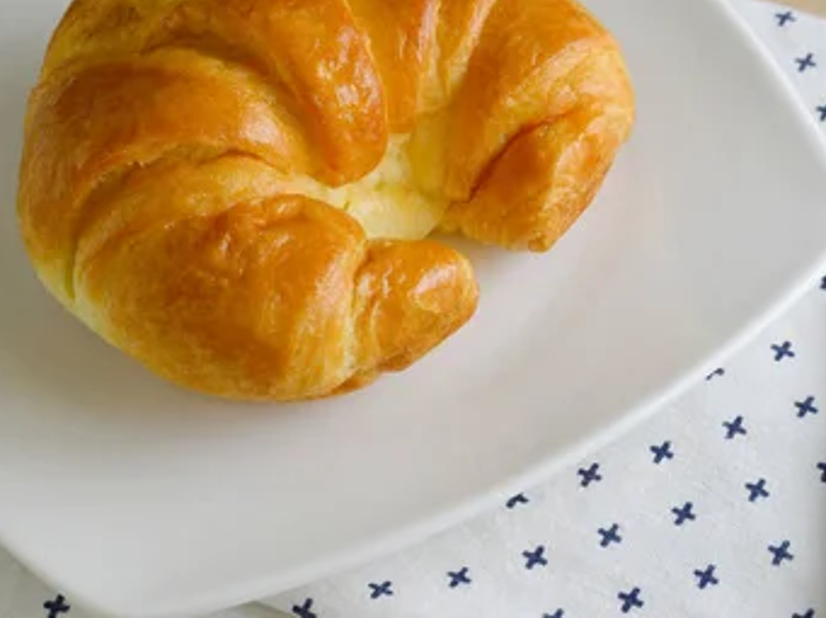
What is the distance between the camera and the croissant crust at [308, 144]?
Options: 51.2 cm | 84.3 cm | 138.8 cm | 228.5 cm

51.2 cm

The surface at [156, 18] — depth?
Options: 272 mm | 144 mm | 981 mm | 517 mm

517 mm

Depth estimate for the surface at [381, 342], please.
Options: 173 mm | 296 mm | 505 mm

505 mm

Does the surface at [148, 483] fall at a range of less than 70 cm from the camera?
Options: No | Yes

Yes

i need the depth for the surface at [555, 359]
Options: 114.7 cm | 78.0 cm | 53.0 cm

53.0 cm

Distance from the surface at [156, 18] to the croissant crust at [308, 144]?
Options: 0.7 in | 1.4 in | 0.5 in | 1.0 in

1.4 in

